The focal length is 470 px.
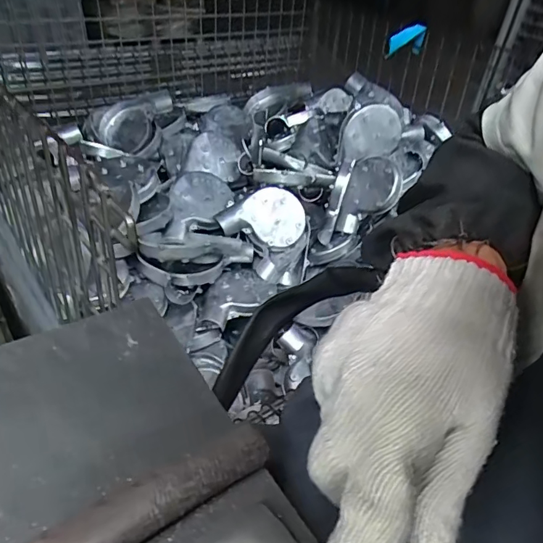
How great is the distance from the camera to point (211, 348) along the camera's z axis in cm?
105.4

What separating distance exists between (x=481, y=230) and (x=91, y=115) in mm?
1264

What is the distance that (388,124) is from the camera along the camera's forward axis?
1193 mm

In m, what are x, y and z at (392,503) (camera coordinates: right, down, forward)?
(0.048, 0.092, 0.187)

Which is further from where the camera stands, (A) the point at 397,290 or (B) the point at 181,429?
(B) the point at 181,429

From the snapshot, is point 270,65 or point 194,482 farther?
point 270,65

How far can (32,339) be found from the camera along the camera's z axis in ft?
1.357

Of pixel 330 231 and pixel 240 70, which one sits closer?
pixel 330 231

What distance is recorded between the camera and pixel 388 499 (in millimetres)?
188

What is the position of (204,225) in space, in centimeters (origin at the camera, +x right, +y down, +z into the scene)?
(-15.4, -10.5, 108.8)

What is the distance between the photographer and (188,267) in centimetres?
101.3

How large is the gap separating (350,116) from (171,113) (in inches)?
18.14

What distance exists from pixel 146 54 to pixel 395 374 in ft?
4.416

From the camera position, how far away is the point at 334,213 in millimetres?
1136

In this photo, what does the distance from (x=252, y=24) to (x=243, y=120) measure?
320mm

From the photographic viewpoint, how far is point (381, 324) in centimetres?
24.0

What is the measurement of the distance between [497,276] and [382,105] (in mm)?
1036

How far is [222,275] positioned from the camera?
1.069 metres

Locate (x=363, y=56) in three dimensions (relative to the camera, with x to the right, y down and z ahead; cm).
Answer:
(28.5, -66.9, 148.7)

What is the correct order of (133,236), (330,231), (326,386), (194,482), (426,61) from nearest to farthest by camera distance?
1. (326,386)
2. (194,482)
3. (133,236)
4. (330,231)
5. (426,61)

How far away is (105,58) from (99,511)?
1283mm

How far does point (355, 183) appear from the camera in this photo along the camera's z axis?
3.825ft

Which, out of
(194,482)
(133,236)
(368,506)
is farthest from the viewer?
(133,236)
